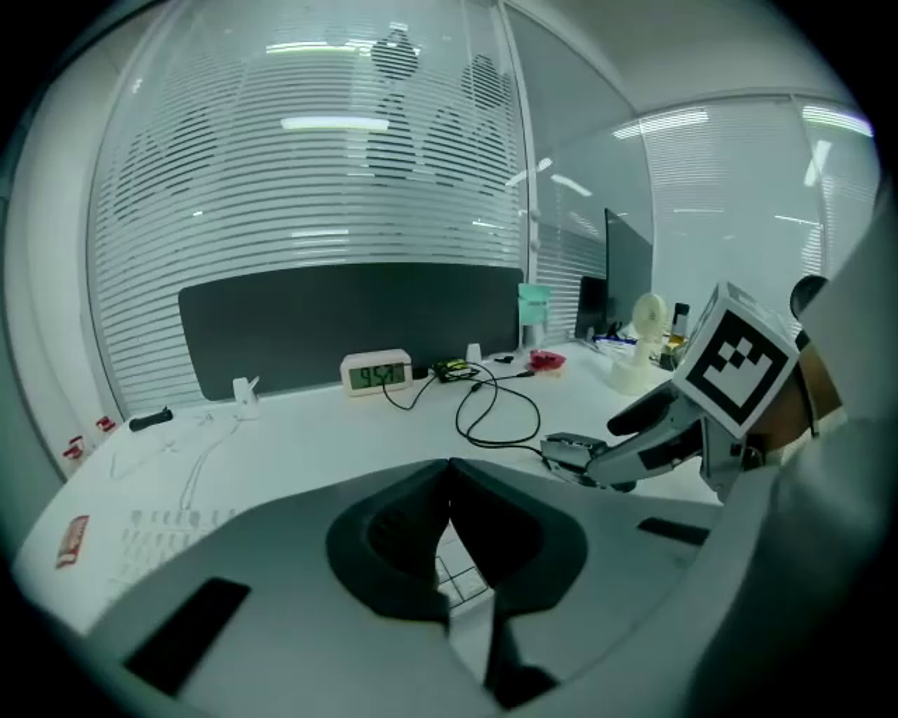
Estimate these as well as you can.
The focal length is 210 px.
Measure the digital clock for me, longest side. (in mm) No need to be exact. -> 139 millimetres, roughly.
How wide must the gripper open to fit around the digital clock (mm)? No need to be exact. -> Around 79 millimetres, I'd say.
